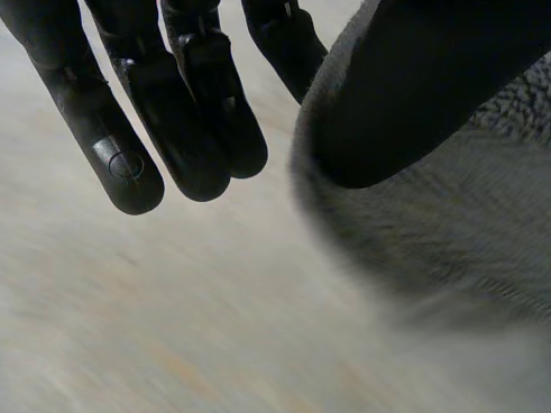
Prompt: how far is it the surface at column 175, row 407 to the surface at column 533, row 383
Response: 39.6 centimeters

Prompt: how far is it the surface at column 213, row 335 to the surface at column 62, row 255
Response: 26.3 centimeters

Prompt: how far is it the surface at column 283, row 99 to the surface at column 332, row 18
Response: 15.0 centimeters

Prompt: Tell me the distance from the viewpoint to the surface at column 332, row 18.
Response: 66.2 centimeters

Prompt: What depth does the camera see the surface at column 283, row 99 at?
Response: 63.4 centimeters

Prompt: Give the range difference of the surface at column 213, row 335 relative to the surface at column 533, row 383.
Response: 8.3 centimeters

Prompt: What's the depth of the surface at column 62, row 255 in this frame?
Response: 62.6 centimeters

